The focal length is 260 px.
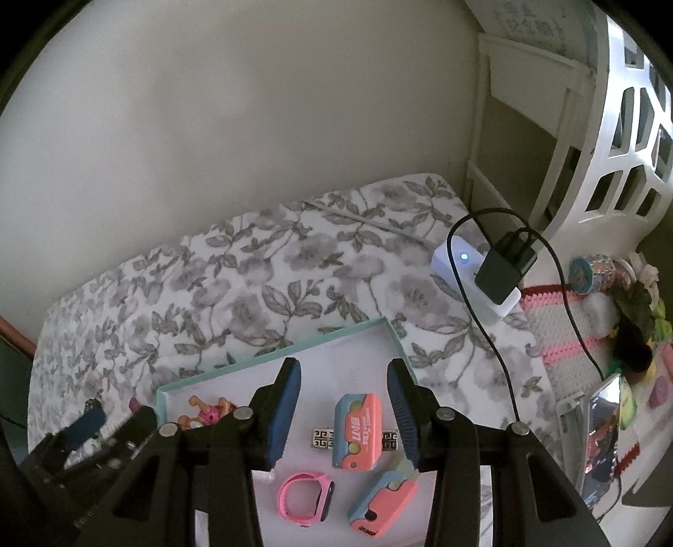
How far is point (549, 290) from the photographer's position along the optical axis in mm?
275

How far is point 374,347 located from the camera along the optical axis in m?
0.269

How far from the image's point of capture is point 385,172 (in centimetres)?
44.8

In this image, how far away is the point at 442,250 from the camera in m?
0.290

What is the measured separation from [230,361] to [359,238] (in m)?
0.235

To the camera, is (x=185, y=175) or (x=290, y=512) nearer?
(x=290, y=512)

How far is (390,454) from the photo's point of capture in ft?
0.687

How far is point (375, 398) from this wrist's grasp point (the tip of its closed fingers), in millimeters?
102

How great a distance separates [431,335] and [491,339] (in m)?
0.073

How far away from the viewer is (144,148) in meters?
0.300

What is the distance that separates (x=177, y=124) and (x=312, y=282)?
1.161ft

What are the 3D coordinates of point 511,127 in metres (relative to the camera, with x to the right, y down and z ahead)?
(0.272, -0.270, 0.280)

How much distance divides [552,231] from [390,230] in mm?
218

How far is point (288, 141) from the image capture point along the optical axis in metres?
0.371

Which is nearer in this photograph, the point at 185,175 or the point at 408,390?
the point at 408,390

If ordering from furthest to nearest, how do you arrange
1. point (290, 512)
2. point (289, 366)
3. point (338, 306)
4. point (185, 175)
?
point (185, 175), point (338, 306), point (290, 512), point (289, 366)

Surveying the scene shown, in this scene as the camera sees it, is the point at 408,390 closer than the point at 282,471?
Yes

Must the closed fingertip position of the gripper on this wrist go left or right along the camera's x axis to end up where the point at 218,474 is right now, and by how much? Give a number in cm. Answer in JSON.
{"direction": "left", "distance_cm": 3.3}

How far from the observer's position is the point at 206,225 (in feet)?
1.527

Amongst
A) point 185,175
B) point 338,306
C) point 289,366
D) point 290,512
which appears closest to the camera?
point 289,366

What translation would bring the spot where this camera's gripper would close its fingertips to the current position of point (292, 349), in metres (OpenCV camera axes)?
(-0.050, 0.017, 0.129)

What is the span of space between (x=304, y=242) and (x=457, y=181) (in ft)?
1.184

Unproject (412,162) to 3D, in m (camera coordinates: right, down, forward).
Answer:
(0.134, -0.255, 0.434)

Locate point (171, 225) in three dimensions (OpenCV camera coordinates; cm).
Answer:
(-35.5, -14.9, 44.2)

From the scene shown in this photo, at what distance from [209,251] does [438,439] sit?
1.400 ft

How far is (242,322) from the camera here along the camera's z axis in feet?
1.006

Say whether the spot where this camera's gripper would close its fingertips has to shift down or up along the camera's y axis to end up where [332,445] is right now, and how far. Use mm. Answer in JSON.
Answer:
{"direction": "down", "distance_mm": 92}
